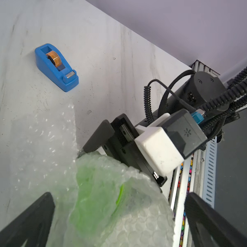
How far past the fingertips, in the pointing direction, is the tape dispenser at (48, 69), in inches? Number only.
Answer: 12.2
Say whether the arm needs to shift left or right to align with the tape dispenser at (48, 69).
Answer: left
